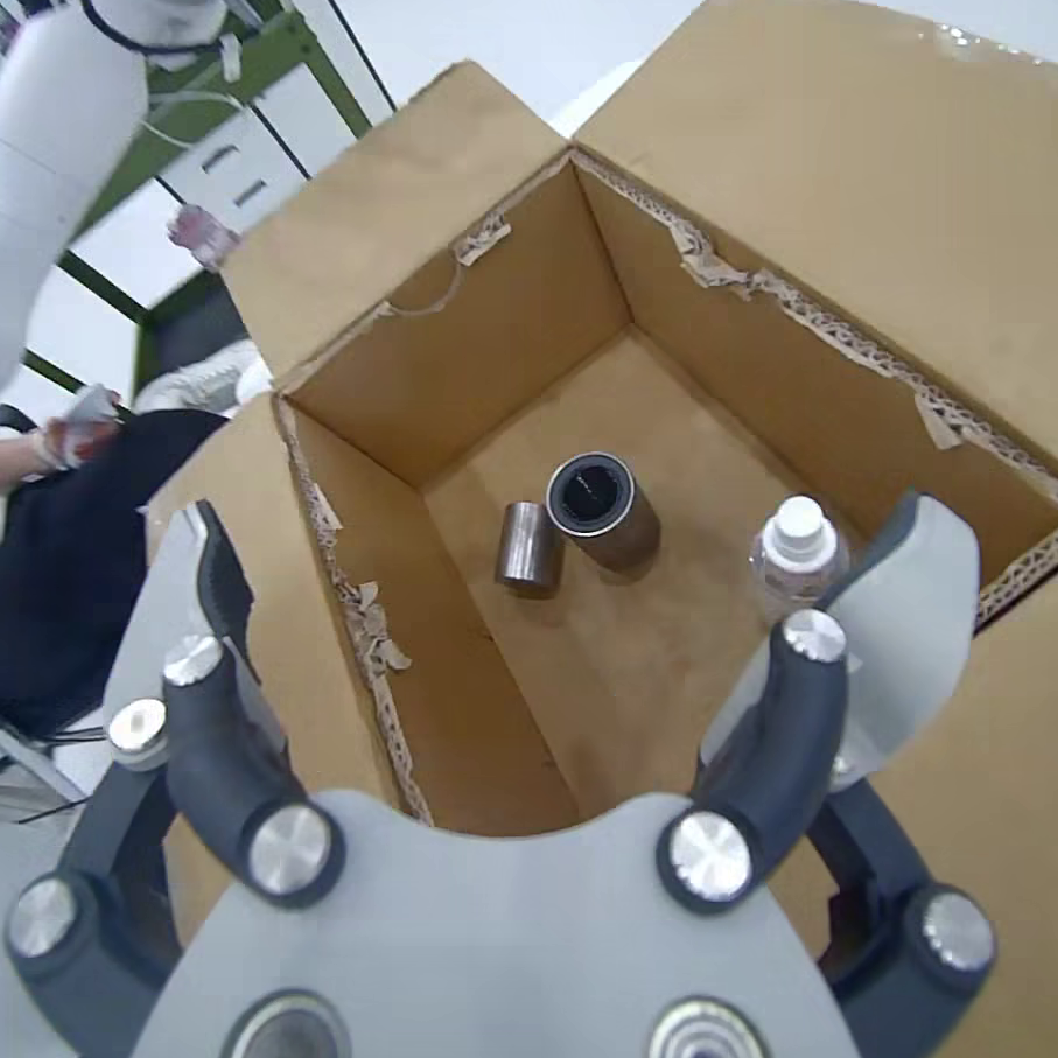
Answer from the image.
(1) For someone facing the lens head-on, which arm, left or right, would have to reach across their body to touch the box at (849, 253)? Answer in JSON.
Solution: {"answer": "right"}
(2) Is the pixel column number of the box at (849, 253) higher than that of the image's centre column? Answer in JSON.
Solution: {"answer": "yes"}
